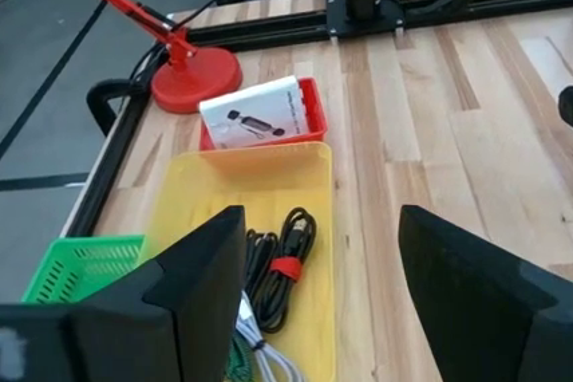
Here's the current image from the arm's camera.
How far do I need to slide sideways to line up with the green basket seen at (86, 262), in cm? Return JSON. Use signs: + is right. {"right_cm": -22.9}
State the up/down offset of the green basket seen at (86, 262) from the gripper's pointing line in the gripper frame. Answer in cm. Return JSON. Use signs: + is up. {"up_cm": -21.8}
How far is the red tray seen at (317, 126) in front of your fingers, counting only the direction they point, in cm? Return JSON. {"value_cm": 42.0}
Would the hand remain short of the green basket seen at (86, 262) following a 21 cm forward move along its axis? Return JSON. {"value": true}
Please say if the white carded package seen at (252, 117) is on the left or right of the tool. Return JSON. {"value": "left"}
